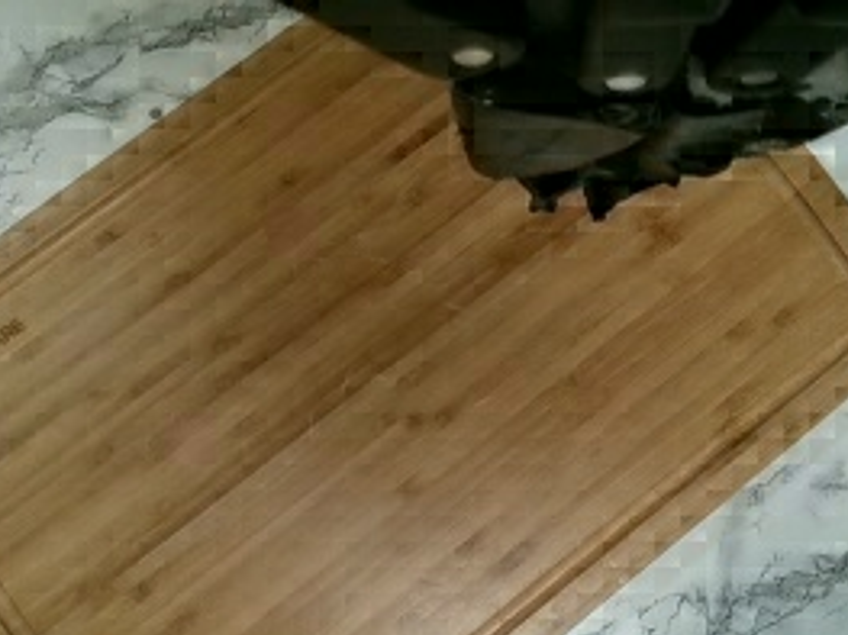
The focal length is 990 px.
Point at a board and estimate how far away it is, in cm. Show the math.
Position in the image: (304, 414)
Opposite edges: (178, 112), (563, 633)
Size in the image = √((563 - 178)² + (633 - 112)²) = 648 px
True size ≈ 29.4 cm
Depth = focal length × true size / size in the image = 990 × 29.4 / 648 = 44.9 cm
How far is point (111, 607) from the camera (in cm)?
42.4
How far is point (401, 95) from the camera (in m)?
0.466
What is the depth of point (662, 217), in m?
0.450
